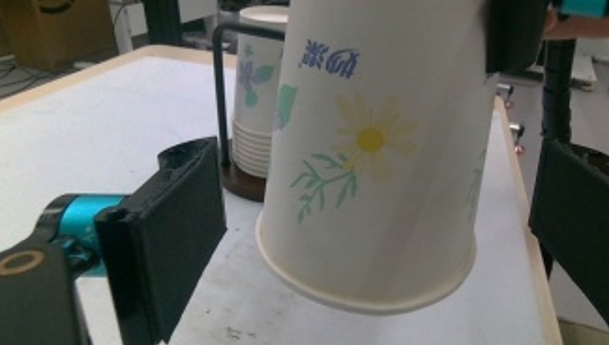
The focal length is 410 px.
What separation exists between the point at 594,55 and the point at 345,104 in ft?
13.057

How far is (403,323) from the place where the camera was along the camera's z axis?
226 mm

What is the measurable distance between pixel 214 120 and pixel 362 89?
1.232ft

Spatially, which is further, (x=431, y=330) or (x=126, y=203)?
(x=431, y=330)

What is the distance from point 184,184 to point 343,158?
3.7cm

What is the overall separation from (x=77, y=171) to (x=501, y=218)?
343mm

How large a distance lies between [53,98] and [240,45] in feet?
0.984

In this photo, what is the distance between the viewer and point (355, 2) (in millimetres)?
73

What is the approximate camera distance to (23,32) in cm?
227.2

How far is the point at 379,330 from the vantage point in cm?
22.1

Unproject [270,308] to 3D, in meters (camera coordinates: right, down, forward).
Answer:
(-0.018, 0.076, 0.234)

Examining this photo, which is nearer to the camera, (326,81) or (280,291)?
(326,81)

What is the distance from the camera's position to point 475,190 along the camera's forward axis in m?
0.094

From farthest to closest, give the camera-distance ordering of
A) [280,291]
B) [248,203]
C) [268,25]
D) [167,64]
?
[167,64], [248,203], [268,25], [280,291]

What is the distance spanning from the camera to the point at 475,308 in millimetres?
234

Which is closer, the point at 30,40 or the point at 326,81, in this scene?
the point at 326,81

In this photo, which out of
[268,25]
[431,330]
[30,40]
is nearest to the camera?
[431,330]

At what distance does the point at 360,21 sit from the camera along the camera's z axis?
74 mm

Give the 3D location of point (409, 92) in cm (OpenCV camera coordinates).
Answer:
(2.0, -1.5, 7.6)

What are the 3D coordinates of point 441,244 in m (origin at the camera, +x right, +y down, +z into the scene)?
(0.032, 0.017, 0.092)

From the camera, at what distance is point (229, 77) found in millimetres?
548

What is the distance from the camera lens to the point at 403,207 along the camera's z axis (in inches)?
3.37

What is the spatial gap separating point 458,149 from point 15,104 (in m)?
0.509
